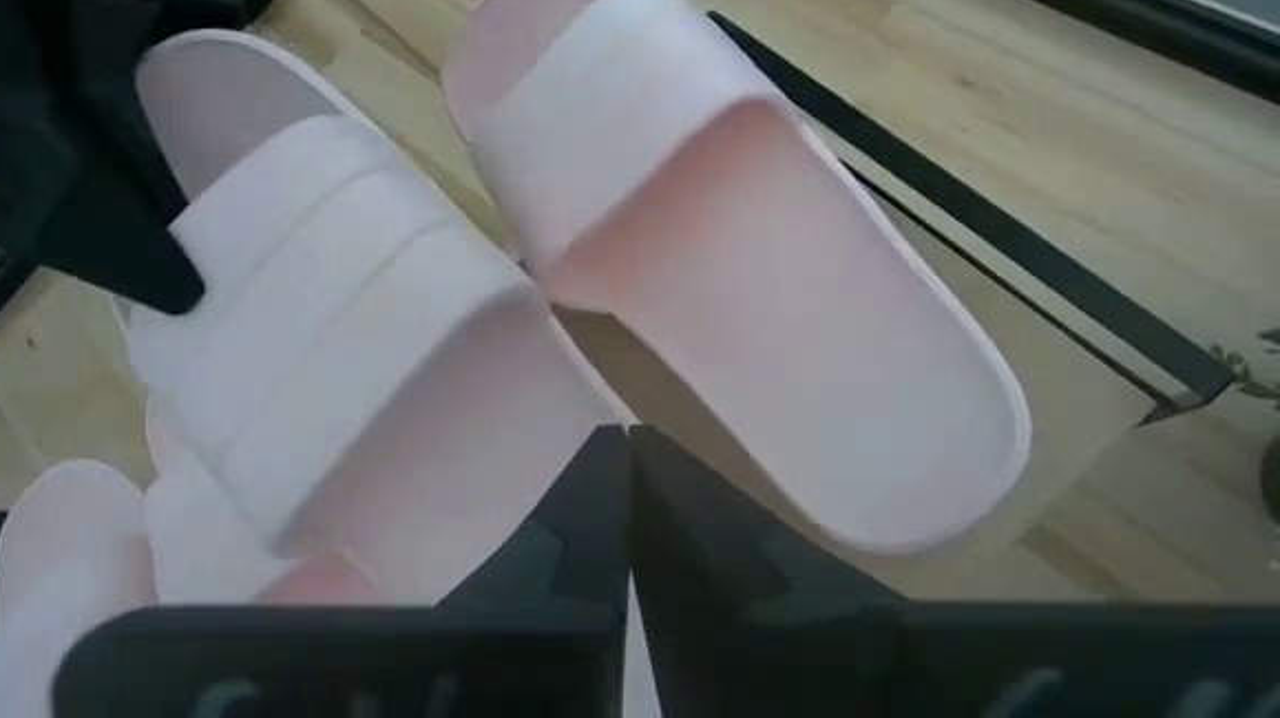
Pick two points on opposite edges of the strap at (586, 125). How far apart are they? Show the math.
Actual size ≈ 9.3 cm
Edge pixels: (490, 189), (721, 38)
Size in pixels = sqrt((721 - 490)^2 + (189 - 38)^2) = 276 px
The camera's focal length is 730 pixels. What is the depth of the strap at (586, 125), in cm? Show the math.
Distance = focal length * actual size / size in pixels = 730 * 9.3 / 276 = 24.6 cm
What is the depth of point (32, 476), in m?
0.537
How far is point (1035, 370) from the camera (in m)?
0.364
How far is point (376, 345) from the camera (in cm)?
16.5
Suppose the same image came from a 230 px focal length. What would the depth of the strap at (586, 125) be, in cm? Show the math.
Distance = focal length * actual size / size in pixels = 230 * 9.3 / 276 = 7.8 cm
